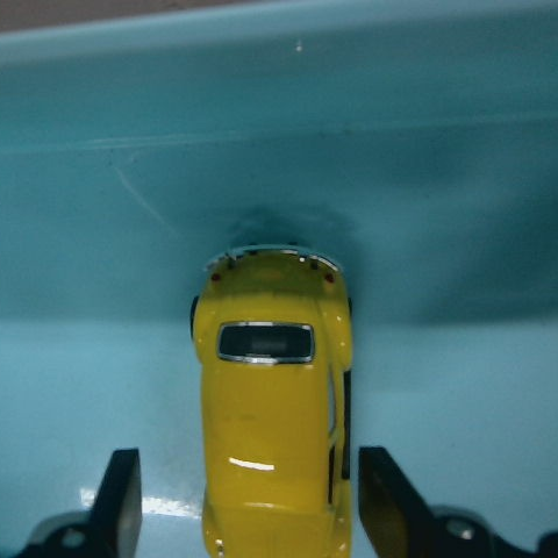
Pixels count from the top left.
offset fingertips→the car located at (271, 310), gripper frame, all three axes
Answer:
Along the gripper's own axes, the car is offset from the fingertips by 0.005 m right, 0.052 m up and 0.013 m back.
